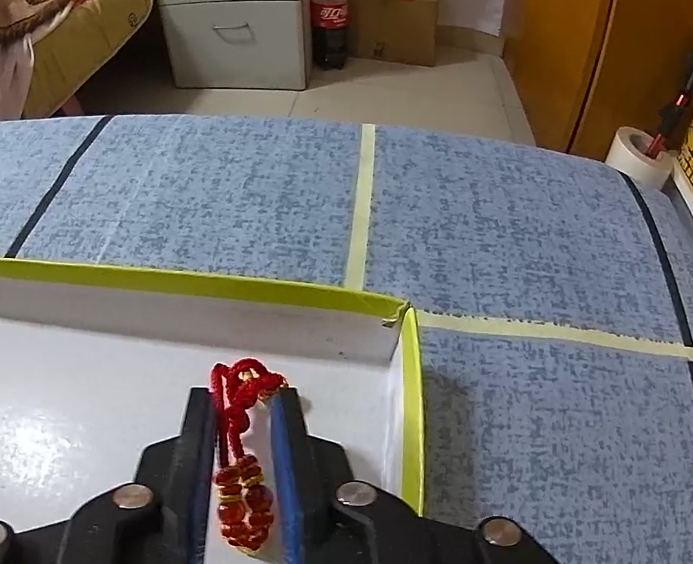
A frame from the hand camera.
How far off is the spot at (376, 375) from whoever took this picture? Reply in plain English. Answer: The spot at (376, 375) is at a depth of 6.2 inches.
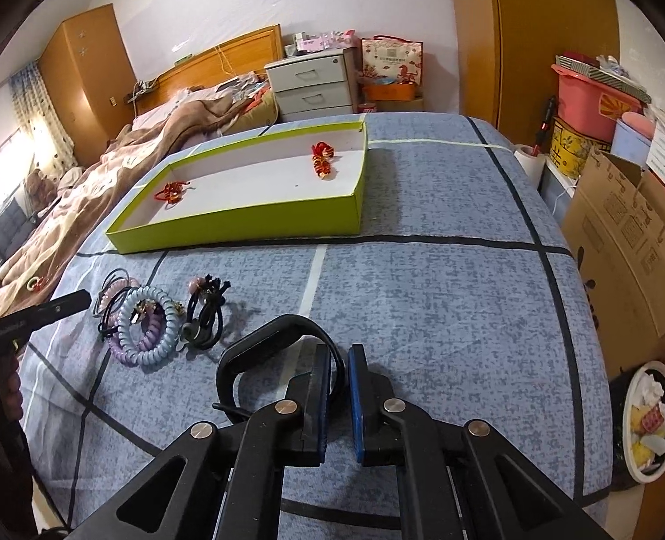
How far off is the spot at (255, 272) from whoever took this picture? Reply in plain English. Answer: The spot at (255, 272) is at a depth of 7.2 inches.
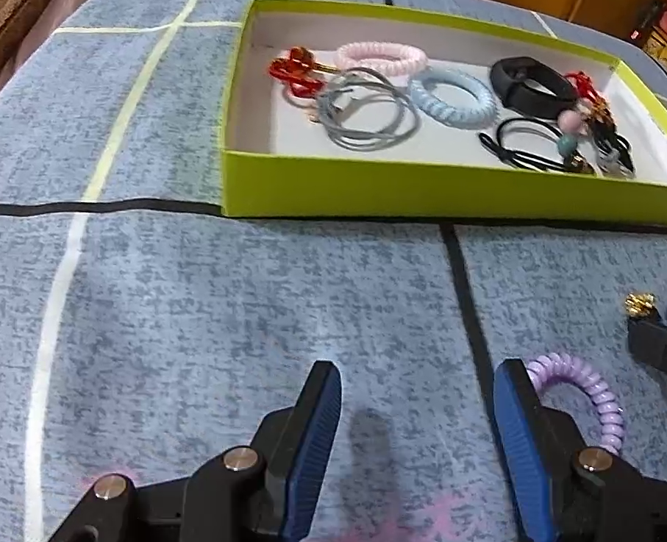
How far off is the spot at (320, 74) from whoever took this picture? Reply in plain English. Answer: The spot at (320, 74) is at a depth of 9.6 inches.
